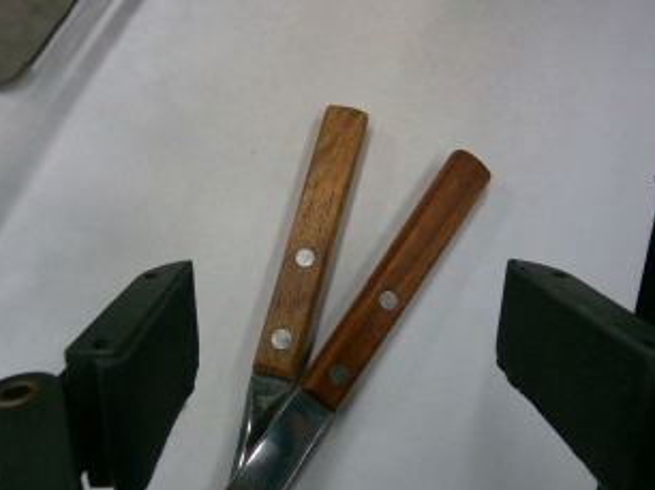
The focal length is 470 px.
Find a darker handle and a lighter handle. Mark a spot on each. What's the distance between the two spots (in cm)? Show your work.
Darker handle: pixel (397, 283), depth ≈ 14.5 cm
Lighter handle: pixel (311, 242), depth ≈ 14.9 cm
Offset in the image plane ≈ 3.0 cm
Depth offset = 14.9 - 14.5 = 0.4 cm
Straight-line distance = √(offset in the image plane² + depth offset²) = √(3.0² + 0.4²) = 3.0 cm
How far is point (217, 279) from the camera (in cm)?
15.7
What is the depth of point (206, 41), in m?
0.188
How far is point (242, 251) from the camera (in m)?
0.160
